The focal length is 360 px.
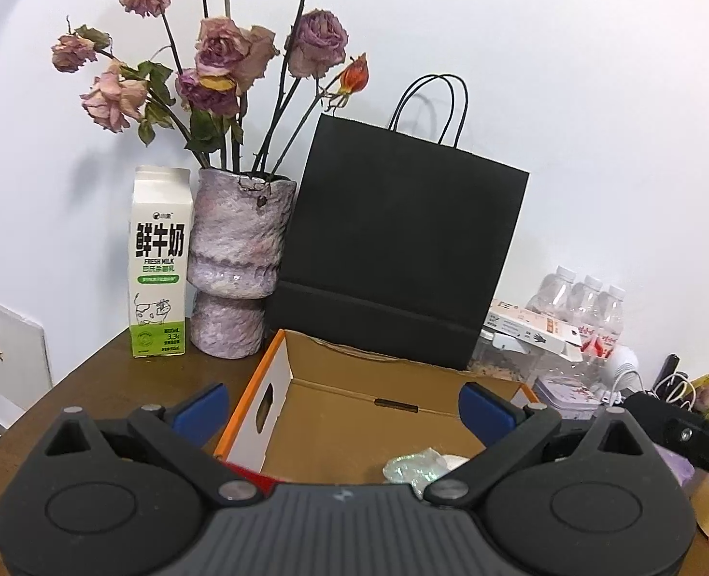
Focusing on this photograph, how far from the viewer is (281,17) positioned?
1.374ft

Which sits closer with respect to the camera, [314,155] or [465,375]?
[314,155]

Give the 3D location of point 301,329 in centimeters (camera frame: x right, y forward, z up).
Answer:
(-6.5, 43.4, -5.0)

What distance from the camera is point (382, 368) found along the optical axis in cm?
43.4

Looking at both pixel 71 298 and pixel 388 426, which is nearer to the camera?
pixel 388 426

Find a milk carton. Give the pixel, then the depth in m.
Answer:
[158, 265], 0.374 m

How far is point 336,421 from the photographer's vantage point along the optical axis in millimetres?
394

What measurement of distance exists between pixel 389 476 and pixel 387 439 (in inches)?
4.66

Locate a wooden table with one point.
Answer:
(105, 376)

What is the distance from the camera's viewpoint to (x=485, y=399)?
0.120 m

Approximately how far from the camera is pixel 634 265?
508mm

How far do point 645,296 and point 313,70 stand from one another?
2.219 feet

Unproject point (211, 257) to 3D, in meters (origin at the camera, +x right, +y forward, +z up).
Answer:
(-0.166, 0.396, 0.036)

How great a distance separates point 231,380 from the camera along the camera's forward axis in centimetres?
41.5

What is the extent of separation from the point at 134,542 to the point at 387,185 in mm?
391

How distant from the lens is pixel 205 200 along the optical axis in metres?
0.387

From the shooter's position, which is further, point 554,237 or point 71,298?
point 71,298

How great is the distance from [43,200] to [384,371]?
71.7 cm

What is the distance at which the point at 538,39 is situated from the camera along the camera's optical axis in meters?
0.411
